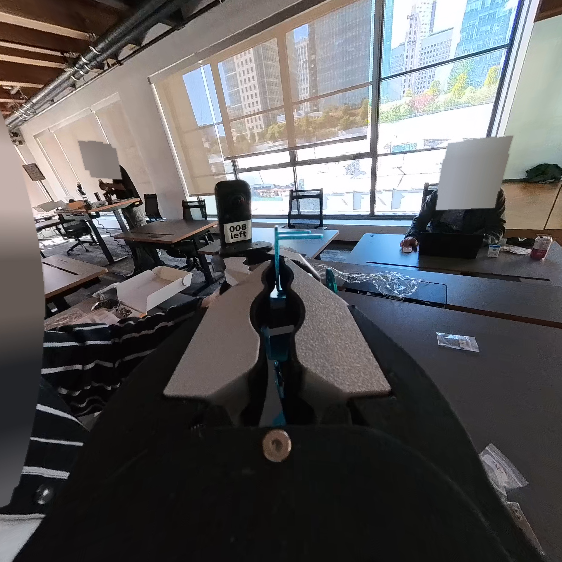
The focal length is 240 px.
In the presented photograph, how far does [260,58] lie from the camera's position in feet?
10.671

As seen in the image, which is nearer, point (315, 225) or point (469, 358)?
point (469, 358)

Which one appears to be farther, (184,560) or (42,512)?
(42,512)

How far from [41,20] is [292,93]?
3.095 meters

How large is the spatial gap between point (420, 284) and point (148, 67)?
5.404m

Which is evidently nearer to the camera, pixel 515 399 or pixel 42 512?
pixel 42 512

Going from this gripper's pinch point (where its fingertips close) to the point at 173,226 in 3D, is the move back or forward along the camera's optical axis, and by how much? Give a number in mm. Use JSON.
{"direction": "forward", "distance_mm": 2927}

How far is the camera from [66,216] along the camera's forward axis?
12.522 ft

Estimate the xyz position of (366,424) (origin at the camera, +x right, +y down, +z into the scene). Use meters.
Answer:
(0.021, 0.035, 0.057)

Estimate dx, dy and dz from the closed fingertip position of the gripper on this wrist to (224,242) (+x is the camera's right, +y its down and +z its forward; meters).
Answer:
(-0.076, -0.040, 0.175)

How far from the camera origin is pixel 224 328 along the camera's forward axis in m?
0.085

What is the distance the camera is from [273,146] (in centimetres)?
376.9

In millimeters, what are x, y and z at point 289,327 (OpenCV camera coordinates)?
(6, 30, 154)

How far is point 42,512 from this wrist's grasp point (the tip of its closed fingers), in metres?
0.292

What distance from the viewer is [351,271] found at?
0.761 meters

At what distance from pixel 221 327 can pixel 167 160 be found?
5.699 m

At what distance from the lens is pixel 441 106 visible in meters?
2.637

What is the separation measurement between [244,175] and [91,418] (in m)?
4.525

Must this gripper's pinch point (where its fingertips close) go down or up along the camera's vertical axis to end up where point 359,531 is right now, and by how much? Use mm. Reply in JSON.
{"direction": "down", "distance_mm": 55}

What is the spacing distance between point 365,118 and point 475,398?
3.571 metres

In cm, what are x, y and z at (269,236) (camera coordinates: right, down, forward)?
(-11.6, -46.0, 243.1)

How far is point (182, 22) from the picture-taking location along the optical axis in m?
2.861

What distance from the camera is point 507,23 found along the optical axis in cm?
215.9

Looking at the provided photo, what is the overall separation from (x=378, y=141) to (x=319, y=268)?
3.125 meters

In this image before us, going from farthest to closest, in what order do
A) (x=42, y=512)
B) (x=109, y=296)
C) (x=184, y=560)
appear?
(x=109, y=296) > (x=42, y=512) > (x=184, y=560)

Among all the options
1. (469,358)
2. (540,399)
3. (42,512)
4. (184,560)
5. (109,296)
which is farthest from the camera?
(109,296)

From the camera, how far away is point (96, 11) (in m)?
3.219
